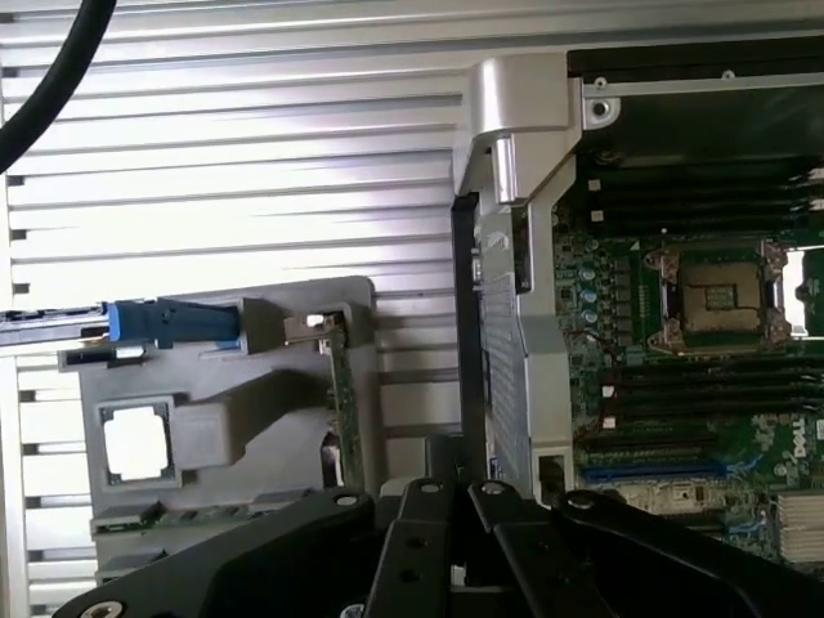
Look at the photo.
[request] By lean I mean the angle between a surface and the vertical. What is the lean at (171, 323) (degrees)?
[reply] 0
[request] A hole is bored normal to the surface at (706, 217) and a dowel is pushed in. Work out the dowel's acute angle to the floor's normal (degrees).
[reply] 3
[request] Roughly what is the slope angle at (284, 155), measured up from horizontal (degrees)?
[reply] 0
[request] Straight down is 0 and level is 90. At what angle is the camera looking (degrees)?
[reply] 2
